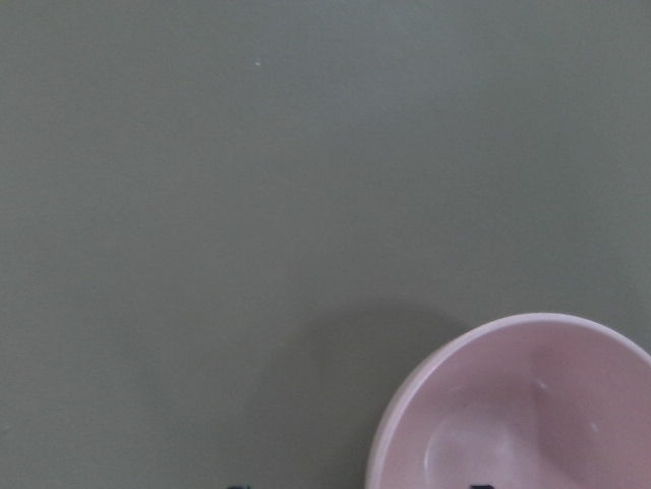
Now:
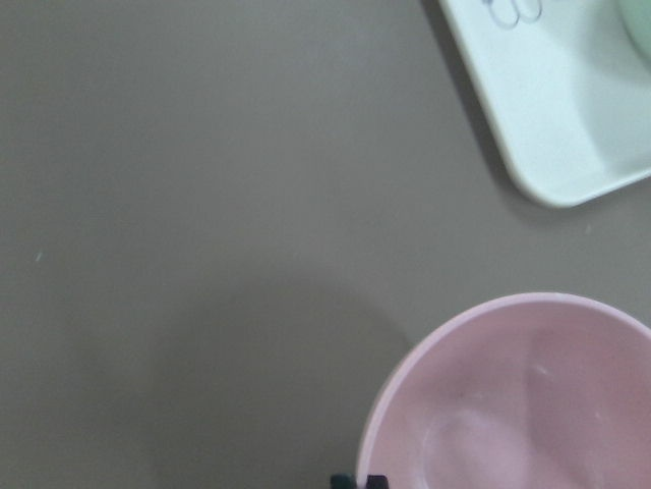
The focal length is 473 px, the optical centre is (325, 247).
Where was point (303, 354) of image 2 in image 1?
[514, 191]
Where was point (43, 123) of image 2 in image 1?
out of view
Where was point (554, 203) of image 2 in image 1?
out of view
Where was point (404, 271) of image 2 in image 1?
[602, 122]
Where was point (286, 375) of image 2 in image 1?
[500, 209]
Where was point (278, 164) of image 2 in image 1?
[480, 16]
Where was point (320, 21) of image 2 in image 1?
out of view
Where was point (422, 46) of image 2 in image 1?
out of view
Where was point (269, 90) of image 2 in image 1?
out of view
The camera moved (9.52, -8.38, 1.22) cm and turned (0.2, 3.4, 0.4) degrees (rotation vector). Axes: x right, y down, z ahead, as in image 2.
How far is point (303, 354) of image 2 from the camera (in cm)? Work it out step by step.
Same point in image 1: (514, 191)
Lens distortion: small
Without the rotation = (514, 191) rotated by (-0.2, -3.4, -0.4) degrees = (482, 193)
Parallax in x = 482 − 303 = 179 px
Pixels from centre = 482 − 325 = 157 px
Depth = (focal length × move right − pixels from centre × move ahead) ÷ parallax = (473 × 9.52 − 157 × 1.22) ÷ 179 = (4502.96 − 191.54) ÷ 179 = 4311.42 ÷ 179 = 24.1 cm
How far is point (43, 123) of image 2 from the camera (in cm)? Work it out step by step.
Same point in image 1: out of view, so can't triangulate
Estimated depth ≈ 23.3 cm
